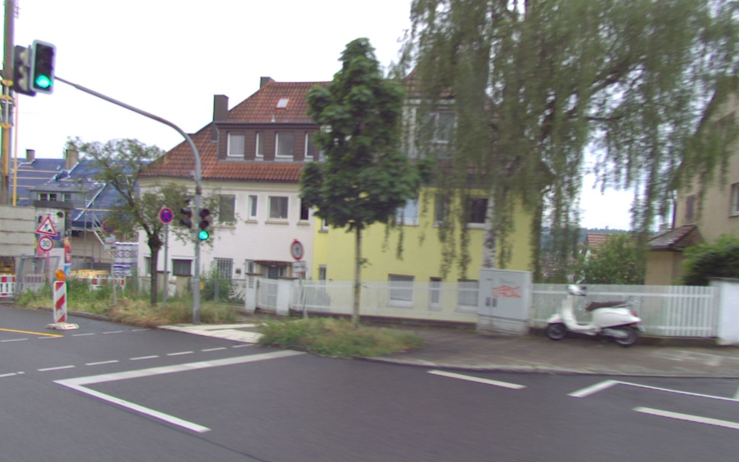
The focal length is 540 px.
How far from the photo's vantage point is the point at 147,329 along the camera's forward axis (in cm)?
1353

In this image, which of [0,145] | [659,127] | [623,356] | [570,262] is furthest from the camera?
[0,145]

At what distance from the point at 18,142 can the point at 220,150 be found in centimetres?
1098

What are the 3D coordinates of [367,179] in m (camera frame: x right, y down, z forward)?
(-0.05, -0.90, 9.66)

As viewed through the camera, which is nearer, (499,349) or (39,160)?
(499,349)

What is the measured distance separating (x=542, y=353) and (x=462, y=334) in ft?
10.1

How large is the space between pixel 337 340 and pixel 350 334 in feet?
0.99

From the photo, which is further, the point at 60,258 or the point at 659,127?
the point at 60,258

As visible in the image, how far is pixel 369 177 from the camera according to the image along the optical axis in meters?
9.65

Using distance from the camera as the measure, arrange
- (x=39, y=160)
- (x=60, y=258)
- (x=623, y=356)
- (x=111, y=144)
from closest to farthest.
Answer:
(x=623, y=356), (x=111, y=144), (x=60, y=258), (x=39, y=160)

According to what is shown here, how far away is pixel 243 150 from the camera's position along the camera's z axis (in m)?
26.3

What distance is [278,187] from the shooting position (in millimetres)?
24857

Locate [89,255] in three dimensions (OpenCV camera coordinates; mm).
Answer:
(-20557, 1746, 38709)

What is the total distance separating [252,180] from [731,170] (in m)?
18.3

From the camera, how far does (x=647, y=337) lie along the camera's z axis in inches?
409

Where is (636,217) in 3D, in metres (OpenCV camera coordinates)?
(6.96, -0.32, 14.26)

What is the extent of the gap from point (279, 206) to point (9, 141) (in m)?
15.3

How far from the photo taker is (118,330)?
13.8 metres

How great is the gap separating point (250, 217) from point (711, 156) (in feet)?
61.2

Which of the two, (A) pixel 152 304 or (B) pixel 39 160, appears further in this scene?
(B) pixel 39 160

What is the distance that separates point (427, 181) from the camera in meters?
10.7

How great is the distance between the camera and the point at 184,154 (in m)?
27.0

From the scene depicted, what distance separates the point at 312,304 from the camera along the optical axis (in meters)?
16.3
